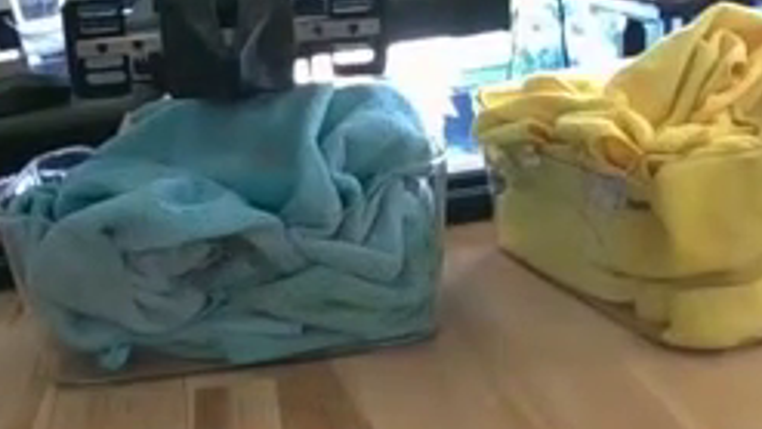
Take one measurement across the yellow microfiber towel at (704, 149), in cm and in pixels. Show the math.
Real size: about 18.3 cm
Opposite edges: (659, 334), (739, 7)
Size in the image = sqrt((739 - 659)^2 + (334 - 7)^2) = 337 px
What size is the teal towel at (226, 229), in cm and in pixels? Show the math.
Real size: about 23.7 cm
Opposite edges: (10, 250), (440, 209)
Size in the image = sqrt((440 - 10)^2 + (250 - 209)^2) = 432 px
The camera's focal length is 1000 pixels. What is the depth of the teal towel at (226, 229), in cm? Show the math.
Depth = focal length * real size / size in the image = 1000 * 23.7 / 432 = 54.9 cm
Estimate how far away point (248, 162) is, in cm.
54.2
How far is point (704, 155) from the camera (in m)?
0.483
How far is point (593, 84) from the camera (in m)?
0.578
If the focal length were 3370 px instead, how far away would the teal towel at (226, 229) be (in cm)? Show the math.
Depth = focal length * real size / size in the image = 3370 * 23.7 / 432 = 184.9 cm
